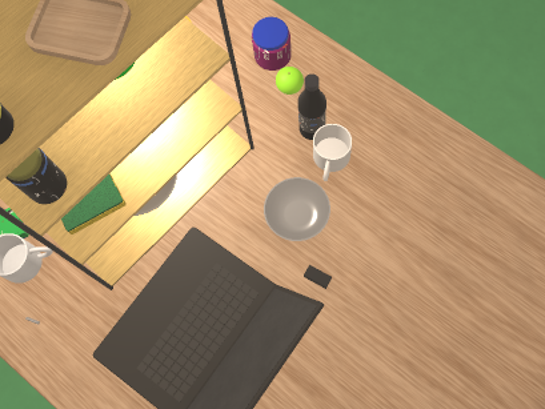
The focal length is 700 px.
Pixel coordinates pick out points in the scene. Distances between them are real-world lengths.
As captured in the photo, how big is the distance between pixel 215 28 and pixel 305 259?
2.003ft

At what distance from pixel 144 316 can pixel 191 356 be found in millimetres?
129

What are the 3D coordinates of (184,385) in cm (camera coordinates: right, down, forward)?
(-17.4, 35.9, 141.3)

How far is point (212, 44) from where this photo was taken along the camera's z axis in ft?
3.890

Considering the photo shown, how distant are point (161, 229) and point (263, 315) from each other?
295 millimetres

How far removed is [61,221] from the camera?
132.0 centimetres

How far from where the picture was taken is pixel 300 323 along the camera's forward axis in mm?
1288

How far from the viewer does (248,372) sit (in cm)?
131.1

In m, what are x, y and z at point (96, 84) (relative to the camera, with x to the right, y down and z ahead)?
(-0.239, -0.163, 0.945)

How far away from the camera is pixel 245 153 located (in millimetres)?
1566

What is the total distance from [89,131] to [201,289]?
46.3 cm

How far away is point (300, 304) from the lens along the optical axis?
1332 mm

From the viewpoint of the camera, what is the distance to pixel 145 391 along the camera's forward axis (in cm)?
141.6

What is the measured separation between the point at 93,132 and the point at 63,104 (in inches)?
8.29

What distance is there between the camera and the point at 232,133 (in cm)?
157.7

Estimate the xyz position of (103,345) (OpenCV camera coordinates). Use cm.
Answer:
(-34.4, 28.6, 144.8)

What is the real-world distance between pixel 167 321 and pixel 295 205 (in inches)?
14.26

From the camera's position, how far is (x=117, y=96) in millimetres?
1165
